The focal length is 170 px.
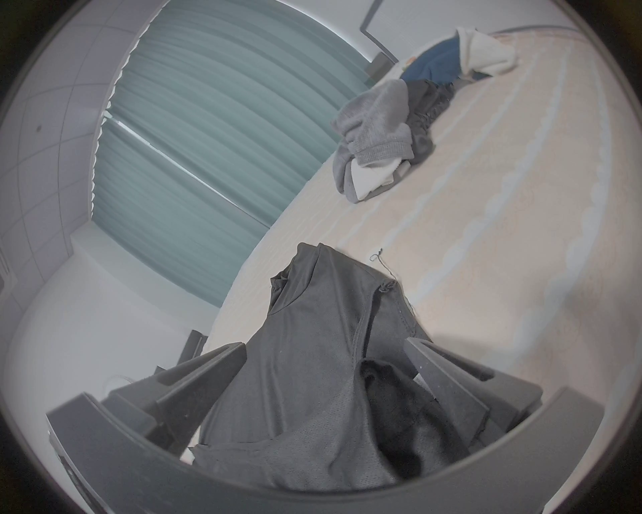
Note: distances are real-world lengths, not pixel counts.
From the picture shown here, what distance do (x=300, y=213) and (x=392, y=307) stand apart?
1.913 ft

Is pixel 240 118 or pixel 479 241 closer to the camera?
pixel 479 241

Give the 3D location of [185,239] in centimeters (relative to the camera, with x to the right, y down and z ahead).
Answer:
(-153.5, -20.1, 165.6)

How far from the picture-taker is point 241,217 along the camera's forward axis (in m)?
1.57

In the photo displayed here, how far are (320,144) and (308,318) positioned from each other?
1443 mm

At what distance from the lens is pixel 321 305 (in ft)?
0.69

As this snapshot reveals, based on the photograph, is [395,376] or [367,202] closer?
[395,376]

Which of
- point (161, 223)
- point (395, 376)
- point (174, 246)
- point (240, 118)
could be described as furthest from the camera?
point (174, 246)

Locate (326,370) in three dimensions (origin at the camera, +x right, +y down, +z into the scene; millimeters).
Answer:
(5, 108, 148)

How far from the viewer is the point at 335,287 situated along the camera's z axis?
0.651 ft

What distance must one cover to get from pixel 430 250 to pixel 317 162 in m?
1.44

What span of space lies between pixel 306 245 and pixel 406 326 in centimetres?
26.2

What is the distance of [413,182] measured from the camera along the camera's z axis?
20.6 centimetres

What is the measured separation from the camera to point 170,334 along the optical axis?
1.66m

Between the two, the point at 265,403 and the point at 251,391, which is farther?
the point at 251,391

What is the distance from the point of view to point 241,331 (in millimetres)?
438

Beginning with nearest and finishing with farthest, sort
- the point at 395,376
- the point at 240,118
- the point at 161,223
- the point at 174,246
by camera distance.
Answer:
the point at 395,376
the point at 240,118
the point at 161,223
the point at 174,246

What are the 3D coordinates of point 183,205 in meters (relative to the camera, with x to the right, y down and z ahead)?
(-1.387, -0.528, 1.433)

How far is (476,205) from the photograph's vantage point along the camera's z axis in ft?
0.38

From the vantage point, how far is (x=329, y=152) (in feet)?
4.26

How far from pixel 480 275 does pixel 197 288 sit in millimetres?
2753

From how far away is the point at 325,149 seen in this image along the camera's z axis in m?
1.28

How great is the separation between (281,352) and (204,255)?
206.3 cm
